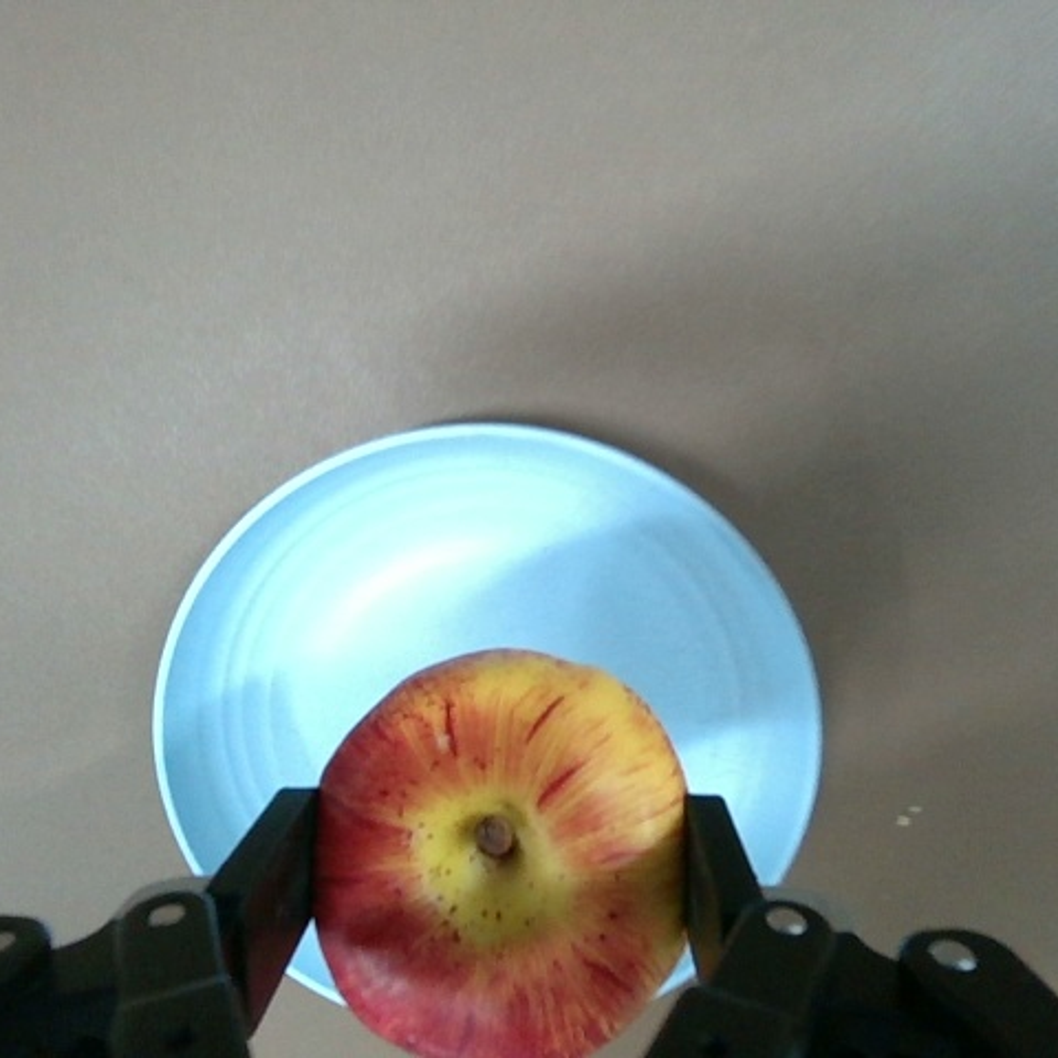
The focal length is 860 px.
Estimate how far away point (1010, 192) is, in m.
0.24
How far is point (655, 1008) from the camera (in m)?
0.31
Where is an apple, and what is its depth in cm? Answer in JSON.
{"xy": [499, 909], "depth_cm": 13.3}
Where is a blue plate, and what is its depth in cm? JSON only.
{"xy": [430, 545], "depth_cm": 26.1}
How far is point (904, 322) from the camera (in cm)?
25.2
